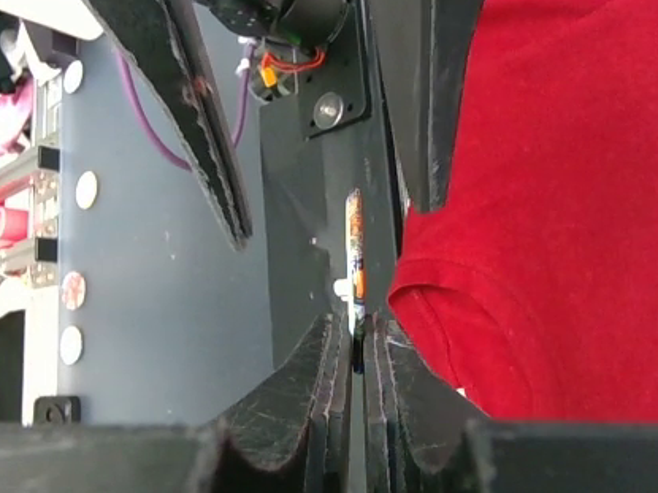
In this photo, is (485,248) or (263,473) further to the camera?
(485,248)

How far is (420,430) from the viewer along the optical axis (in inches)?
3.10

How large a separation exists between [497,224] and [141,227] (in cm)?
40.7

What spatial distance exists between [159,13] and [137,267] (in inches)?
23.40

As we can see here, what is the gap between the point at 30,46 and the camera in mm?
814

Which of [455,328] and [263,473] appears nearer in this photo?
[263,473]

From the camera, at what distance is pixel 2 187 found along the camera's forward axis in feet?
2.841

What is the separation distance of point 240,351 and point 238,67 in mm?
261

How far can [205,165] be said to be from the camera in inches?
4.75

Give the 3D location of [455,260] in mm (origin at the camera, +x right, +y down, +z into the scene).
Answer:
(84, 9, 412)

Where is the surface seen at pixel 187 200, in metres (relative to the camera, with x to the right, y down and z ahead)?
(-0.138, -0.045, 0.620)

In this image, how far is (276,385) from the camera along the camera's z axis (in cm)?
9.7

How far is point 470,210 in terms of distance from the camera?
16.14 inches

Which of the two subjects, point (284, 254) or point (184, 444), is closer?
point (184, 444)

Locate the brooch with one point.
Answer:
[354, 249]

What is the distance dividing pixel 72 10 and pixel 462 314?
591mm

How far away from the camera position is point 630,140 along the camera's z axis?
350 millimetres

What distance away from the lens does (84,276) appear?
2.403ft
